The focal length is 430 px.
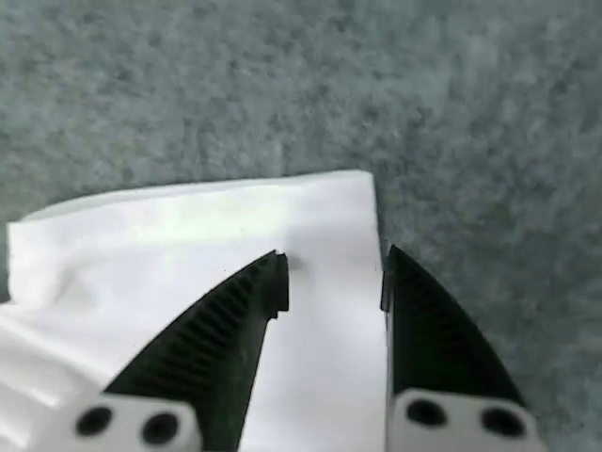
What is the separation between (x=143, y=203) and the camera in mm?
125

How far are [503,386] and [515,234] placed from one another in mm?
57

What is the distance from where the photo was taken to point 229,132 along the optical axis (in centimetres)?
11.8

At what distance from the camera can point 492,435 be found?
0.231 ft

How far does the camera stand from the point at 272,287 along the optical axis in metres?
0.120

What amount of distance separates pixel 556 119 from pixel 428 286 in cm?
5.6

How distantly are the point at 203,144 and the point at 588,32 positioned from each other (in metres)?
0.103

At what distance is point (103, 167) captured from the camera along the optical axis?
0.124 meters

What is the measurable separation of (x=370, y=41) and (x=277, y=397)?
117 mm

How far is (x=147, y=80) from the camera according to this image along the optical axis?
115 mm

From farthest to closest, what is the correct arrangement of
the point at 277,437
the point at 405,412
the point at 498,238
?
the point at 277,437
the point at 498,238
the point at 405,412

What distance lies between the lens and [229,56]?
0.366 ft

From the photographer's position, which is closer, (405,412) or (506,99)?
(405,412)

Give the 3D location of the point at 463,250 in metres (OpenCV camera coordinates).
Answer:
(0.050, 0.009, 0.127)

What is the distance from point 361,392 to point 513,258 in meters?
0.065

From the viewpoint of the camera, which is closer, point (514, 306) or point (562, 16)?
point (562, 16)

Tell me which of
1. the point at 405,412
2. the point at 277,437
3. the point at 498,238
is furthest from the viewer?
the point at 277,437

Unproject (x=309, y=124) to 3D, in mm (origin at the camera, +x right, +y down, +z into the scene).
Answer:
(4, -26, 116)

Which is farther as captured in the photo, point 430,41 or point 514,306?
point 514,306

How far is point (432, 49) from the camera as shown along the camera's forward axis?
0.109m

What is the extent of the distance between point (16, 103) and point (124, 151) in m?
0.032

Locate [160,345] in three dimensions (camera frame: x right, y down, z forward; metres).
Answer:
(-0.030, 0.028, 0.095)

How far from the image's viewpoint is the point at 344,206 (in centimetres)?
12.4
